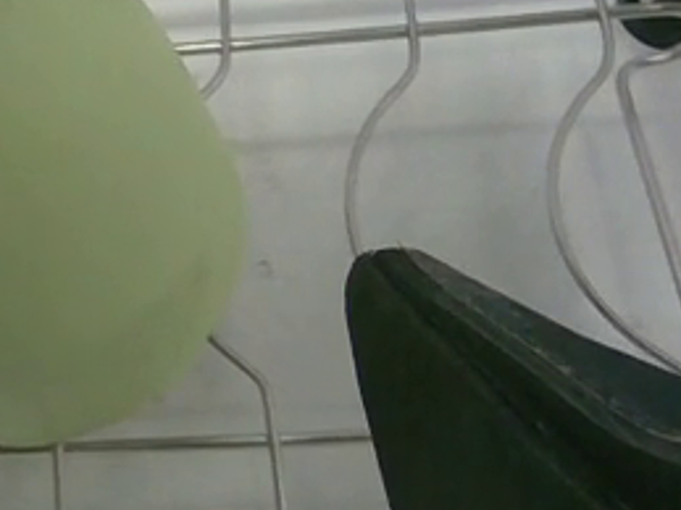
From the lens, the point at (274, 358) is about 10.4 inches away.
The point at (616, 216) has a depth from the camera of 11.2 inches.
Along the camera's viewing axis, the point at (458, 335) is 4.9 inches out.
